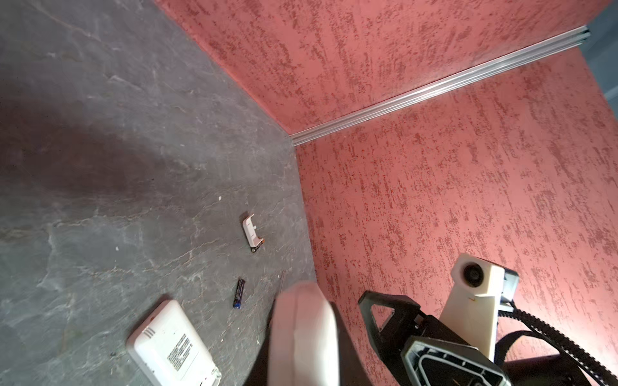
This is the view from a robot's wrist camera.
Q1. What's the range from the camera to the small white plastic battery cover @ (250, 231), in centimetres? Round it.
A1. 43

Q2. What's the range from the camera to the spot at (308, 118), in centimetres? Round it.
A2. 80

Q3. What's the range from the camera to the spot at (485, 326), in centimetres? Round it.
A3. 19

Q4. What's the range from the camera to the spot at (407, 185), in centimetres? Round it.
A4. 76

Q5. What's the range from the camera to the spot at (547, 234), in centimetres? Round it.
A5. 62

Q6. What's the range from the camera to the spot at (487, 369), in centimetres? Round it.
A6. 16

